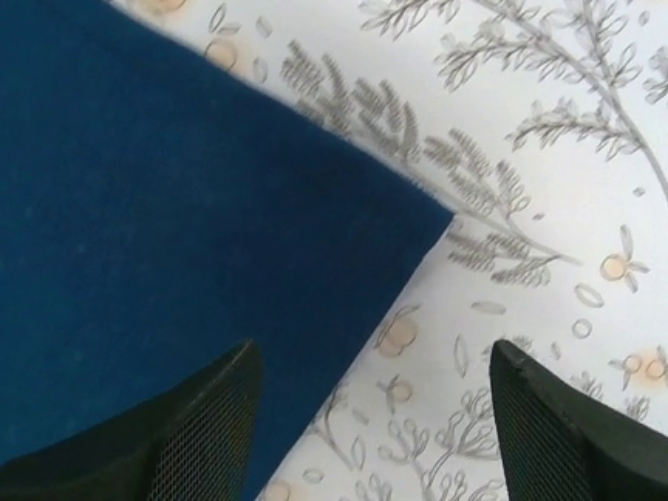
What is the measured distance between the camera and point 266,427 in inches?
7.88

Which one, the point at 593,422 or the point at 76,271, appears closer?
the point at 593,422

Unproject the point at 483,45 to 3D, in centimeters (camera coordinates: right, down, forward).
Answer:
(4.5, -6.2, 18.2)

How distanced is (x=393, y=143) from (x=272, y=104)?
0.038 m

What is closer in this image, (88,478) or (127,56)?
(88,478)

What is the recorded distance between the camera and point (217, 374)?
4.68 inches

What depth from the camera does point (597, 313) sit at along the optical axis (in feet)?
0.642

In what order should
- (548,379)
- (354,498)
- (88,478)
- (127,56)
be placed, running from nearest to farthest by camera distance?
(88,478) < (548,379) < (127,56) < (354,498)

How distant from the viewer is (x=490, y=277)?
0.193 meters

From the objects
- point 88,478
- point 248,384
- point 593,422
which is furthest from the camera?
point 248,384

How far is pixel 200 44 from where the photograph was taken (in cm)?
18.2

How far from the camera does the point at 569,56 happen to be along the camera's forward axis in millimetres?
183

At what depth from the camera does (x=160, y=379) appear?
0.646 ft

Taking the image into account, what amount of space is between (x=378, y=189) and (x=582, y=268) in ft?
0.236

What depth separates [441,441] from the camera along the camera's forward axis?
7.96 inches

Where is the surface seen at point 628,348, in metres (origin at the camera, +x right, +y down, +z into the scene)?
(0.100, 0.033, 0.198)

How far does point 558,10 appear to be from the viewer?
181 mm

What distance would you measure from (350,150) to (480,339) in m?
0.074

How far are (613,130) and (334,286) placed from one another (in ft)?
0.331

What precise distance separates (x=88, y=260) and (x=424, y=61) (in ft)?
0.387

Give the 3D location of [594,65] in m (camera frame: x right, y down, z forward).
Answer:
(0.080, -0.057, 0.183)

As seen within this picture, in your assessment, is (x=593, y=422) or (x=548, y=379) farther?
(x=548, y=379)

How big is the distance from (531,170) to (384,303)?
0.063 metres
